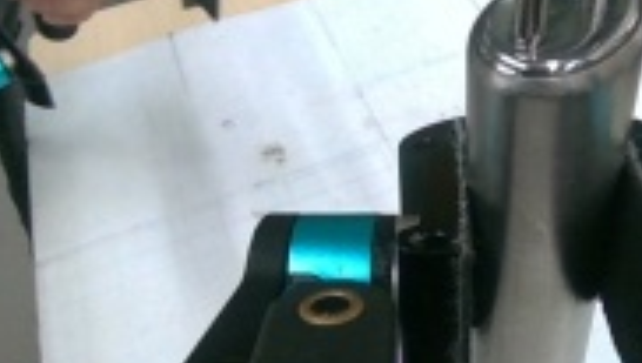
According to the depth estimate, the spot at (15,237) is 1.440 m from the camera.
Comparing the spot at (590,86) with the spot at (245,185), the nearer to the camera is the spot at (590,86).
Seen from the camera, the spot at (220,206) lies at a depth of 0.548 m.
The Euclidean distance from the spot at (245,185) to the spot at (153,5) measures 0.267 m.
